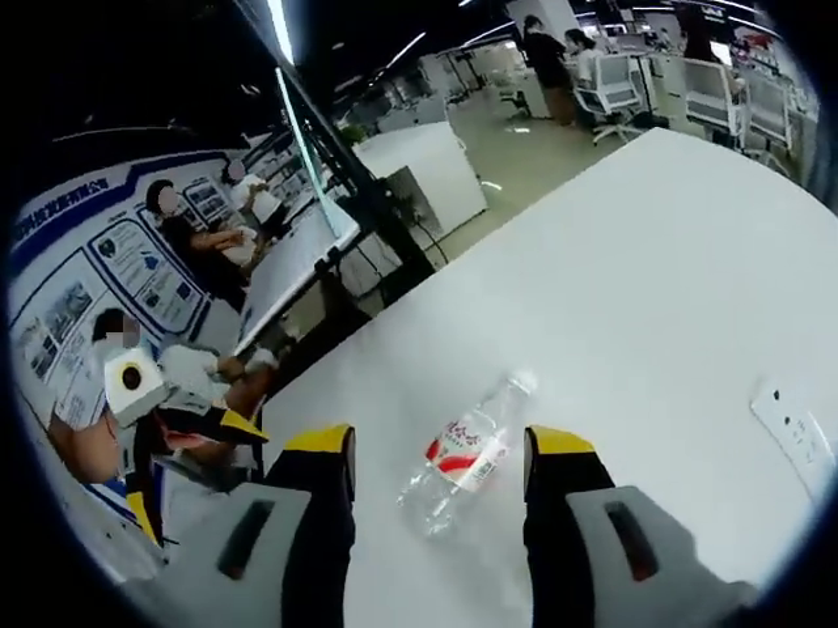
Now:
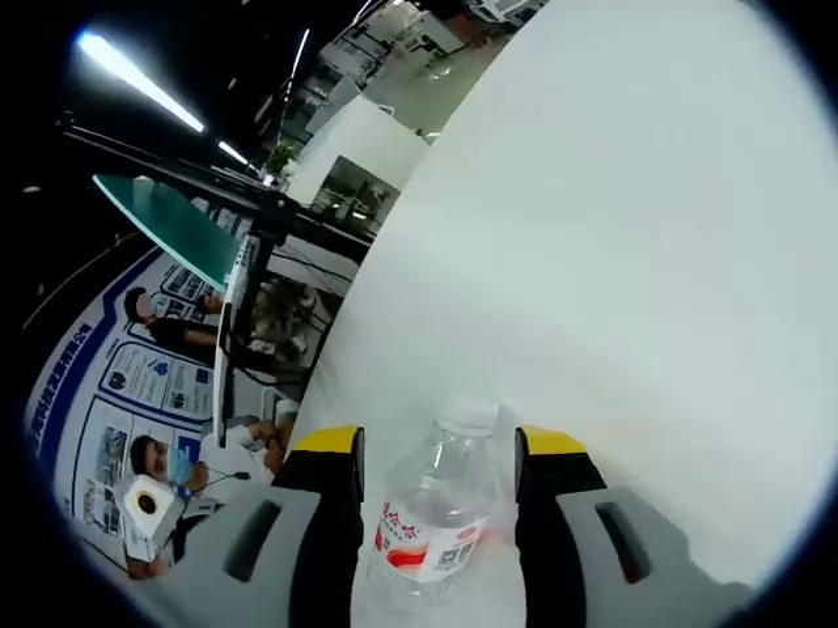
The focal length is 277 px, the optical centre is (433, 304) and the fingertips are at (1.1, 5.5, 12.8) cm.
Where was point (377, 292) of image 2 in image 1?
[438, 303]
